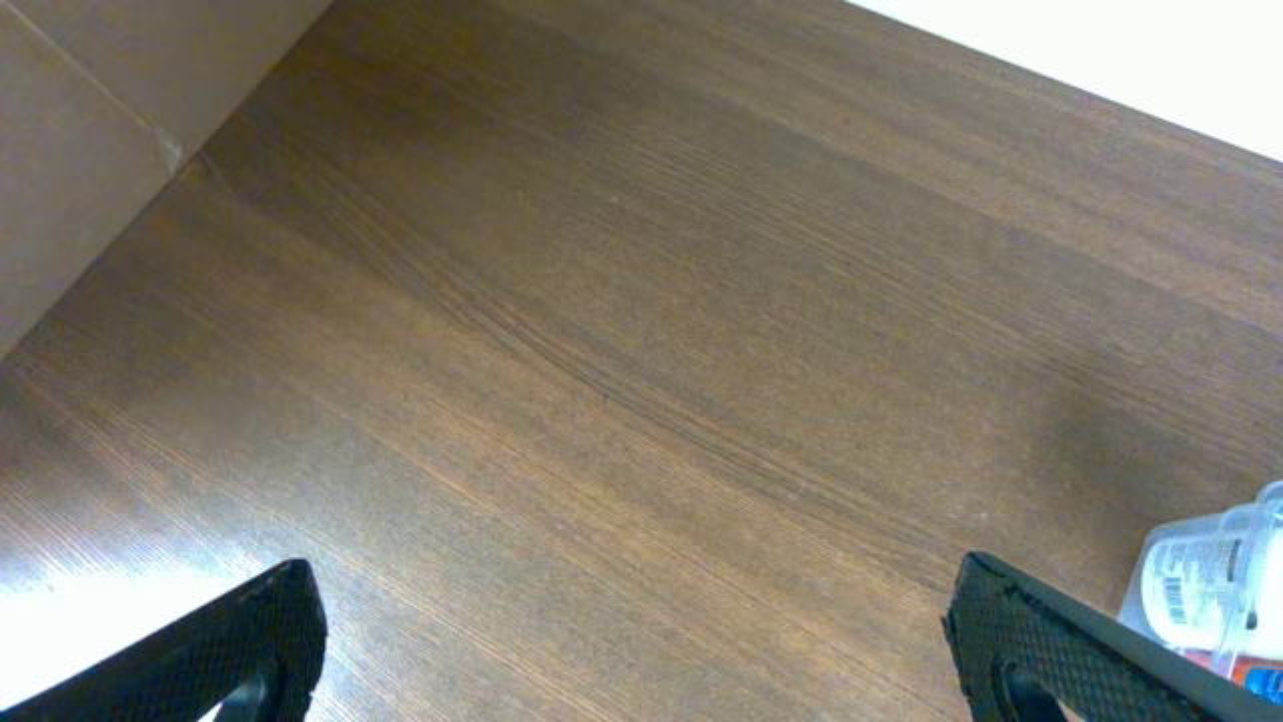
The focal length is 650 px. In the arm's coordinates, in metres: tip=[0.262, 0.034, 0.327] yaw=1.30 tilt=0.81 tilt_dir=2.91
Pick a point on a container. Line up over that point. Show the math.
Container: pixel (1205, 592)
Spot straight below the gripper: (665, 600)
Offset right in the picture ~ 0.289 m
Offset up in the picture ~ 0.003 m
Picture right, in the arm's axes = (cos(yaw), sin(yaw)) = (cos(1.30), sin(1.30)) = (0.267, 0.964)
Picture up, in the arm's axes = (-sin(yaw), cos(yaw)) = (-0.964, 0.267)
Move = offset right * picture right + offset up * picture up = 0.289 * (0.267, 0.964) + 0.003 * (-0.964, 0.267) = (0.074, 0.279) m
Goal = tip + move = (0.262, 0.034) + (0.074, 0.279) = (0.336, 0.313) m
Length of the move = sqrt(0.074**2 + 0.279**2) = 0.289 m
Lined up before the move (within 0.02 m)? 0.289 >= 0.02, so no
